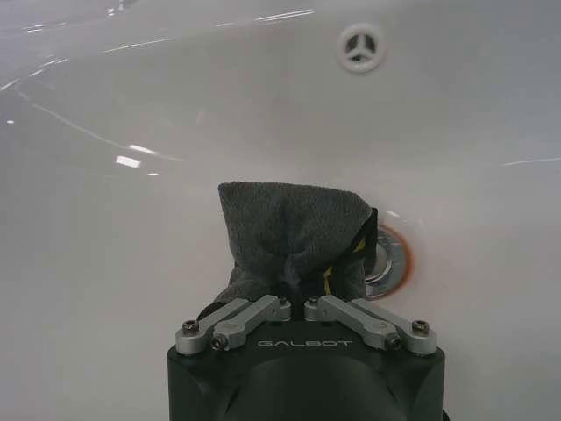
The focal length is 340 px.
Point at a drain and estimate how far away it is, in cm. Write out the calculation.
Location: (388, 275)
Opposite edges: (381, 295), (397, 235)
Size in pixels = √((397 − 381)² + (295 − 235)²) = 62 px
Actual size ≈ 4.3 cm
Depth = focal length × actual size / size in pixels = 340 × 4.3 / 62 = 23.6 cm
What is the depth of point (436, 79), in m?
0.199
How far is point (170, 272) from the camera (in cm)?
27.7
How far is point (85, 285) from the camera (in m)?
0.288
